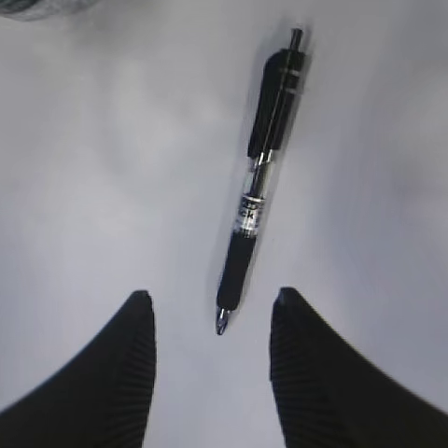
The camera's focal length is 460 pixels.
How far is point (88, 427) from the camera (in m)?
0.063
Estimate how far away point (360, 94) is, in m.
0.197
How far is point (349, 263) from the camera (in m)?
0.212
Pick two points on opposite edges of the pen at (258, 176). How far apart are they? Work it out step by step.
Physical span ≈ 13.5 cm
Endpoints: (227, 324), (287, 48)
Span in the image = √((287 - 227)² + (324 - 48)²) = 282 px
